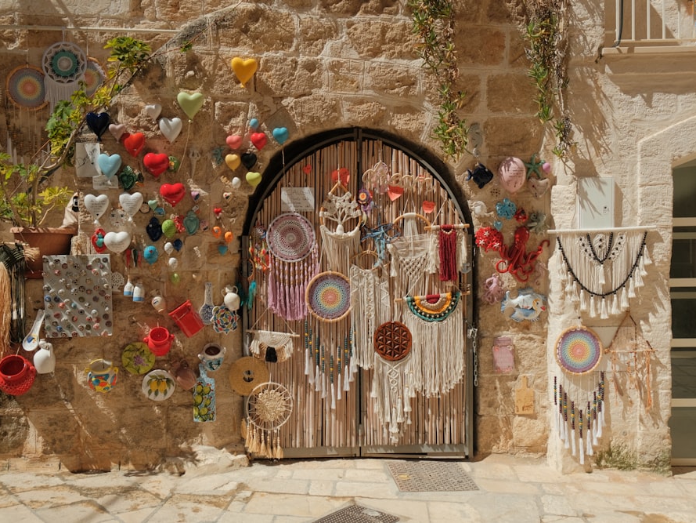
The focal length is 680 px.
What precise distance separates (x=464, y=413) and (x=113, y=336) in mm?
2382

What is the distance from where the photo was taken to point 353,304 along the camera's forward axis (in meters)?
4.54

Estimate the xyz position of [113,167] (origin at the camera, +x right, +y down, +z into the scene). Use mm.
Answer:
(-1443, -577, 4189)

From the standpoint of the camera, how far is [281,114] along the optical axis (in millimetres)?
4370

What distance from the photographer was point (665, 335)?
441 cm

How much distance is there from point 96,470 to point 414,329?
224cm

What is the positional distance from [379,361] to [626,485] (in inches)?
68.3

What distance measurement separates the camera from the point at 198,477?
168 inches

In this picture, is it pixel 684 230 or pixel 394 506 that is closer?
pixel 394 506

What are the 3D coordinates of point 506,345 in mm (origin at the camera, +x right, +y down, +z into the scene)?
(1065, 562, 4552)

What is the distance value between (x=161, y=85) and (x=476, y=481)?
3183 millimetres

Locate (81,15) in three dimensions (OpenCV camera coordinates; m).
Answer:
(-1.69, -1.56, 4.32)

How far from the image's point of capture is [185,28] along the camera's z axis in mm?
4272

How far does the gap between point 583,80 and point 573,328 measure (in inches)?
62.9

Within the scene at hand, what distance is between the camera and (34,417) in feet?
14.1

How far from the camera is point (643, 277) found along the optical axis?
4.41 m

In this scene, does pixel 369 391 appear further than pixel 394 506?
Yes

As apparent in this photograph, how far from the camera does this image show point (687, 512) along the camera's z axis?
3870 millimetres

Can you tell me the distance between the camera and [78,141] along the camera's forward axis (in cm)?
425

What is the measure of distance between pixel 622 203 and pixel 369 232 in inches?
65.0
